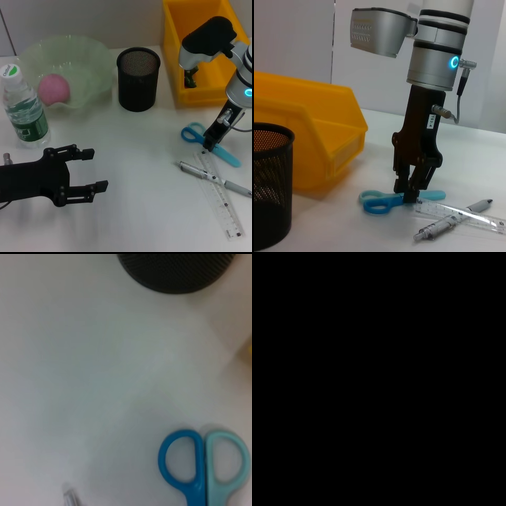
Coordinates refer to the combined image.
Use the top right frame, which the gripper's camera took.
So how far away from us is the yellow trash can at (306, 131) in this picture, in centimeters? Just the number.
38.5
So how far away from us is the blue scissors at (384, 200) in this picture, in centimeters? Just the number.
40.8
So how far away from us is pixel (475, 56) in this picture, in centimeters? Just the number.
75.9
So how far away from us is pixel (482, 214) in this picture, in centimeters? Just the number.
40.5
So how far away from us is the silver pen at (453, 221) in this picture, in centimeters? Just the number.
37.9
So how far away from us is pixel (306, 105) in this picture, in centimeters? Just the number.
52.1
